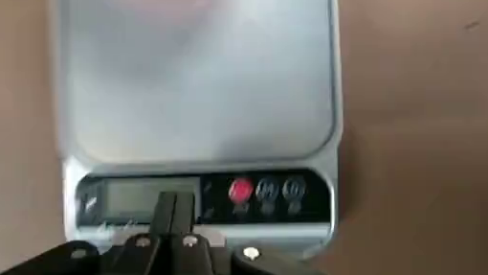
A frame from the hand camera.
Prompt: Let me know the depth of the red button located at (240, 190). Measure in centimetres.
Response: 21 centimetres

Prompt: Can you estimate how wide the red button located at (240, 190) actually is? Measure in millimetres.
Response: 13 millimetres

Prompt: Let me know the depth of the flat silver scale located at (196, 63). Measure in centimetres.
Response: 19 centimetres

